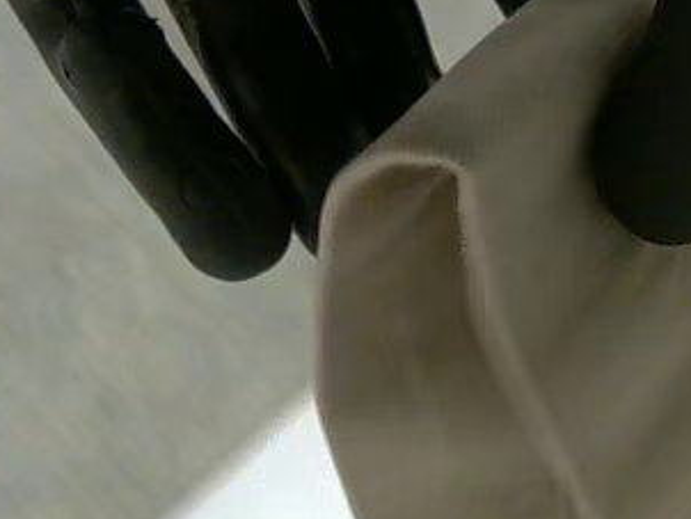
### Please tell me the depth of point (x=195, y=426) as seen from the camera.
71.3cm or so.

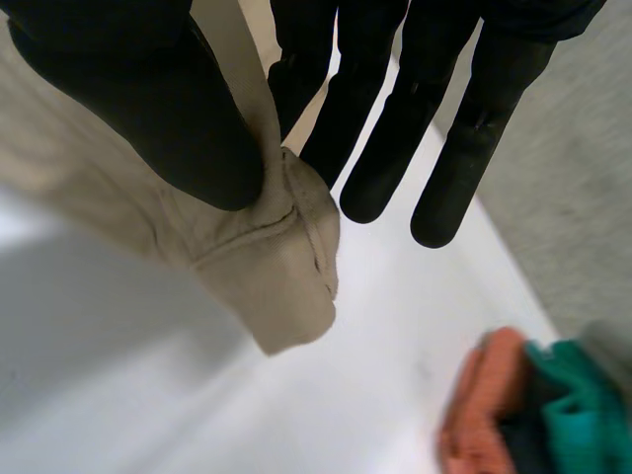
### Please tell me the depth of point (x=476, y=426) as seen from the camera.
33.2cm or so.

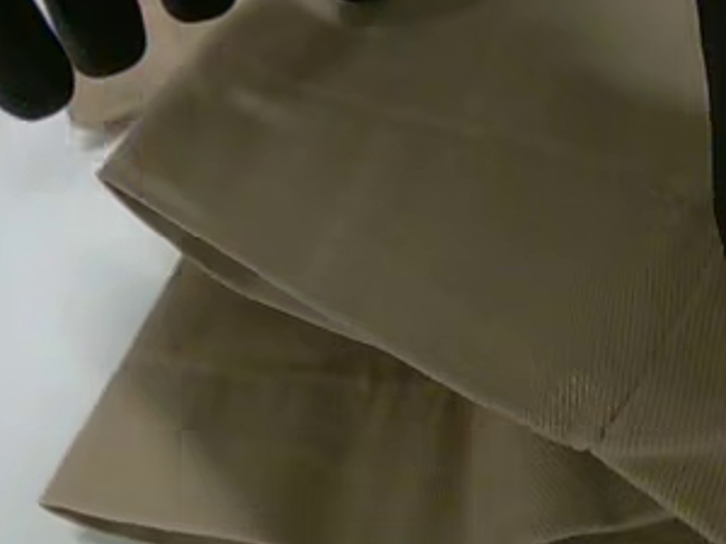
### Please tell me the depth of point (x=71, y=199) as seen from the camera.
36.3cm or so.

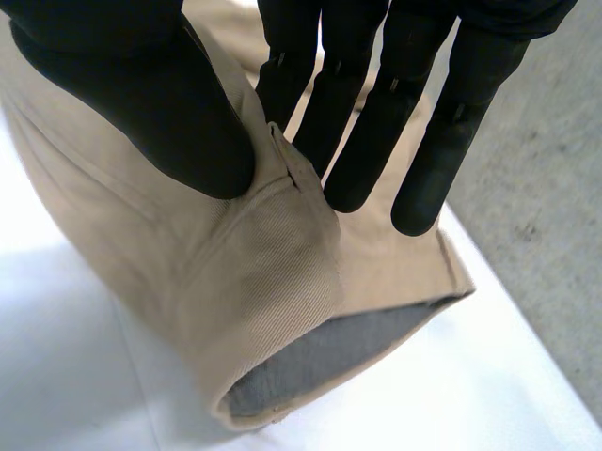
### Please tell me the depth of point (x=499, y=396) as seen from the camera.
33.1cm or so.

